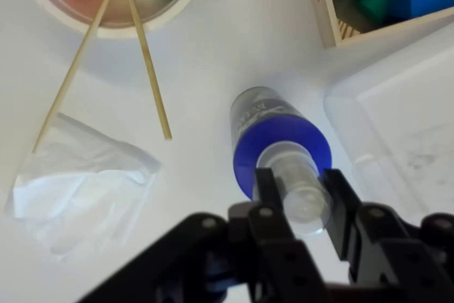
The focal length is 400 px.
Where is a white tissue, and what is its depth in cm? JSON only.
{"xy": [85, 178], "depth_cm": 36.1}
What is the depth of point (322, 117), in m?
0.35
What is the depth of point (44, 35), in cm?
35.3
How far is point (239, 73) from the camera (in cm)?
34.6
